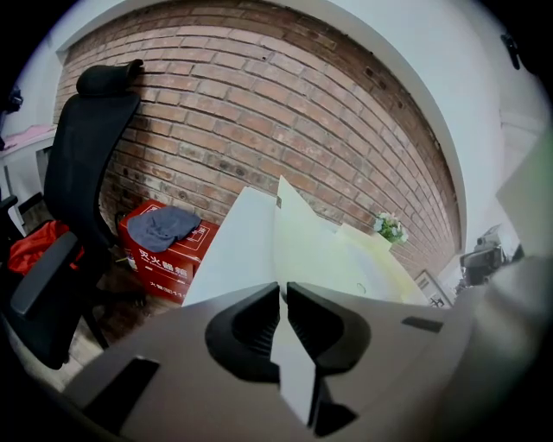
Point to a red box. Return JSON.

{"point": [168, 271]}

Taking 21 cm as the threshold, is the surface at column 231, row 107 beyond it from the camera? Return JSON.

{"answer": true}

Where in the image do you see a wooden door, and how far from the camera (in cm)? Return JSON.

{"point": null, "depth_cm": null}

